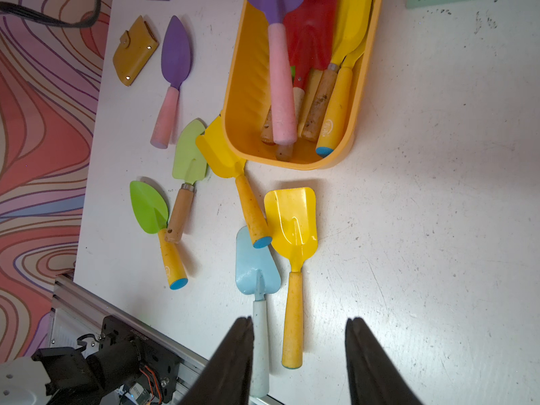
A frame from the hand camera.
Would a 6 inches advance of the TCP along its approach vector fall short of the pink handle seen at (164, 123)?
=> Yep.
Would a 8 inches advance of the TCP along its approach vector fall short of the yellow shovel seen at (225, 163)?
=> Yep.
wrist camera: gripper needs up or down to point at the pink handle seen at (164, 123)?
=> Up.
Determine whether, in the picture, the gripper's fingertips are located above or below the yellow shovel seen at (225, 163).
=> Below.
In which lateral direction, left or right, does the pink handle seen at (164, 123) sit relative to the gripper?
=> Left.
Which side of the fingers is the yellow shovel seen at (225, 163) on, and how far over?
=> Left: 4.9 inches.
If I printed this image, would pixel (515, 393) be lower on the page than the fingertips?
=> Yep.
